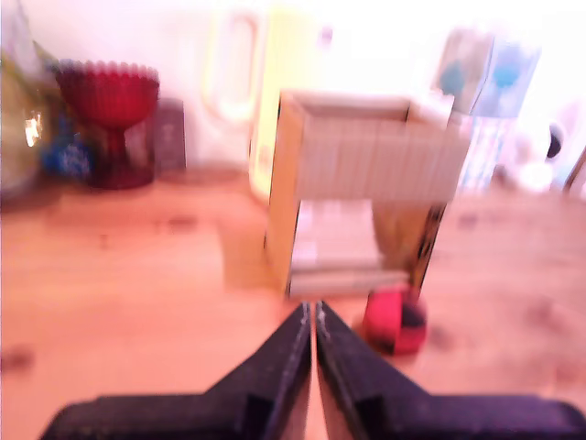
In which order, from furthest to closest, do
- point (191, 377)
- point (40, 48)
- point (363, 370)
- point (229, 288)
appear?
point (40, 48), point (229, 288), point (191, 377), point (363, 370)

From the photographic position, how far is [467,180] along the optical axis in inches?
28.82

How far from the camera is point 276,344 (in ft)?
0.324

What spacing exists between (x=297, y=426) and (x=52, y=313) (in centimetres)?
34.4

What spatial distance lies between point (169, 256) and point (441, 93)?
53.4 centimetres

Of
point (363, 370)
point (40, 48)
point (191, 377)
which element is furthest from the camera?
point (40, 48)

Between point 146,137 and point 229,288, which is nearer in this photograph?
point 229,288

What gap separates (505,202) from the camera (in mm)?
696

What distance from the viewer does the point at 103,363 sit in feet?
1.051

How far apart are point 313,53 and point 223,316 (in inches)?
12.57

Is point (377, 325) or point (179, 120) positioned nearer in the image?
point (377, 325)

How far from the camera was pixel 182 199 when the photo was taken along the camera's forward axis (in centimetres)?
58.3

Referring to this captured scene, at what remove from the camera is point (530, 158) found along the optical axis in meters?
0.765

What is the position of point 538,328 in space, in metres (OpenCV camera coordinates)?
(0.240, 0.104, 0.410)

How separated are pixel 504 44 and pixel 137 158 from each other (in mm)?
584

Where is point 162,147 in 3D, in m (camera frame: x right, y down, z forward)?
(-0.206, -0.119, 0.642)

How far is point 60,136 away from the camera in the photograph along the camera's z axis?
59.1 cm

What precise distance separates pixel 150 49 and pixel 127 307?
1.294 ft

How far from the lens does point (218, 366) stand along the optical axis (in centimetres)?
32.9

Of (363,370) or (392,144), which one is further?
(392,144)

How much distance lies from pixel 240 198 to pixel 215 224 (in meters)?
0.085

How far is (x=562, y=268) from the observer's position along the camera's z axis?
52.0 cm

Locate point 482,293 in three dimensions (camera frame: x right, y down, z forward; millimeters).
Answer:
(204, 77, 453)
